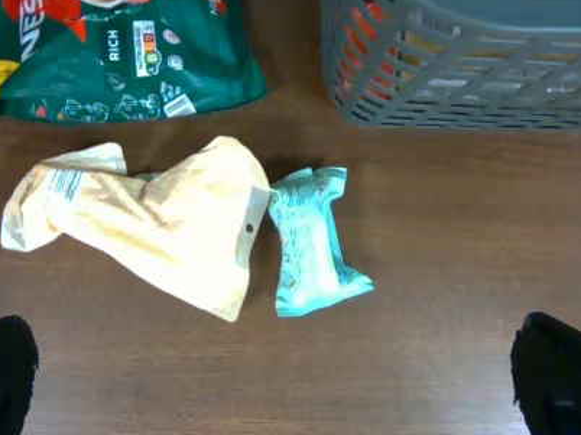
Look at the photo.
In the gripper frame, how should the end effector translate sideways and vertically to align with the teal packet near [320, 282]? right: 23 mm, then down: 170 mm
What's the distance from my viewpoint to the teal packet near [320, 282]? around 376 mm
